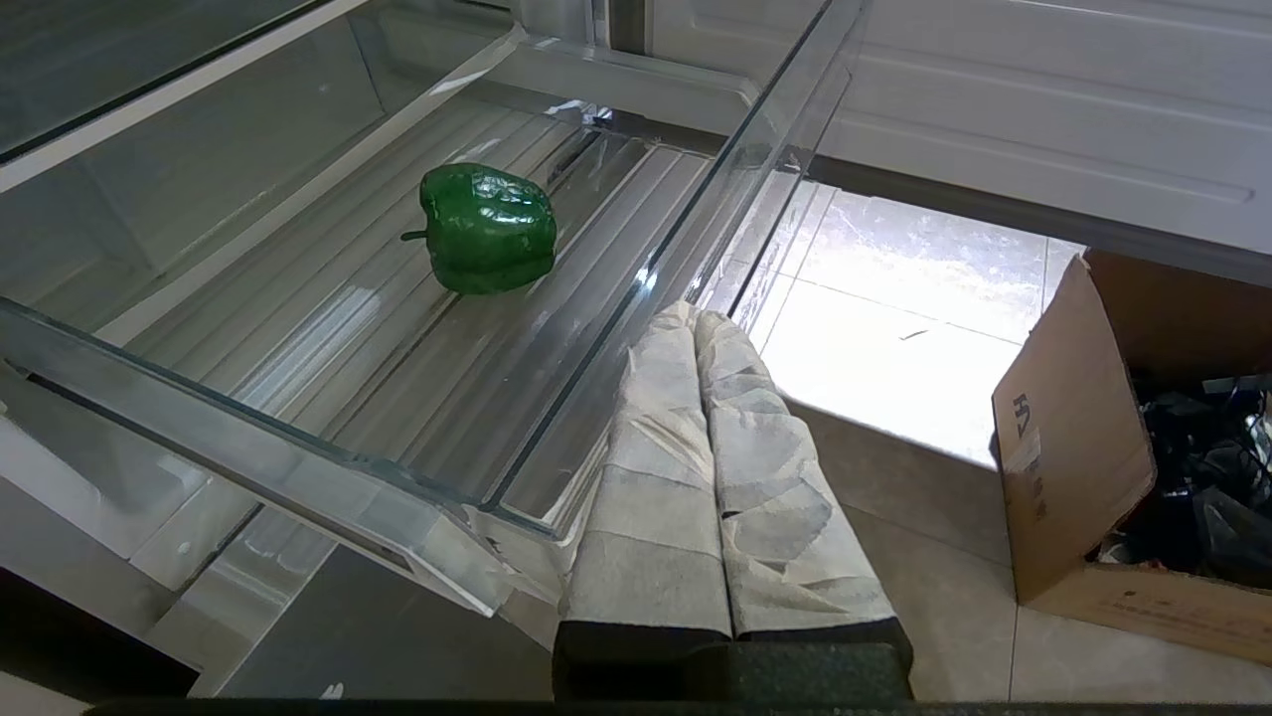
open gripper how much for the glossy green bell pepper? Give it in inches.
3.2

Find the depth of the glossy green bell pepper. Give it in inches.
15.4

